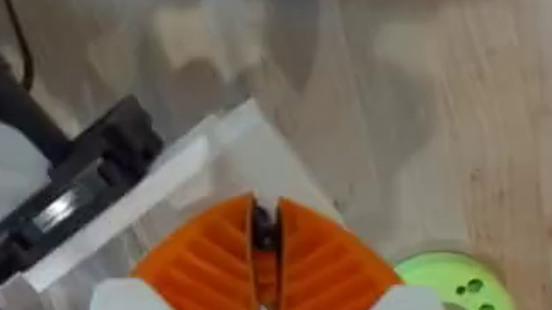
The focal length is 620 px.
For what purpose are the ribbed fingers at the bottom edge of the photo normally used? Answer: Gripping and picking up objects
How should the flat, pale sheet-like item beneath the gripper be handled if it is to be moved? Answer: It should be held gently by an edge and lifted slowly to avoid bending it.
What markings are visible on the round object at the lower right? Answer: Small dark spots
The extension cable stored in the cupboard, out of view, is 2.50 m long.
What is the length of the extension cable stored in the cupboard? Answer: 2.50 m
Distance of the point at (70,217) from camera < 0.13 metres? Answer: No.
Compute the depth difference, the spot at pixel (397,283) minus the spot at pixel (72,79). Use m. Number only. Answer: -0.218
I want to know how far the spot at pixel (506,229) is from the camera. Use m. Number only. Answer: 0.399
